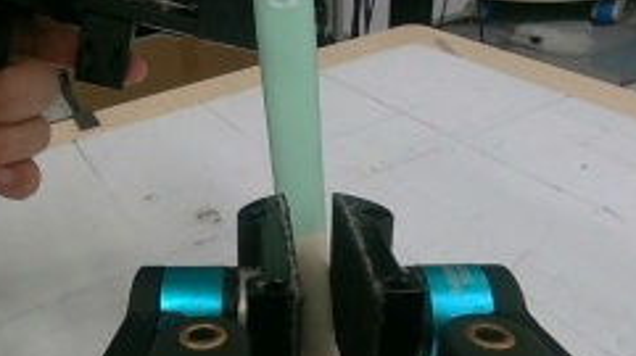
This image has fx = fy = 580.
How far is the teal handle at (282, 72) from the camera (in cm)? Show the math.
Physical span ≈ 1.1 cm
Edges: (263, 74), (318, 69)
Span in pixels = sqrt((318 - 263)^2 + (74 - 69)^2) = 55 px
Distance from the camera = focal length * physical span / span in pixels = 580 * 1.1 / 55 = 11.6 cm
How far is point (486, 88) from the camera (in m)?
0.515
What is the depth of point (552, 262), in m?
0.316
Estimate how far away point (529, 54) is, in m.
2.349
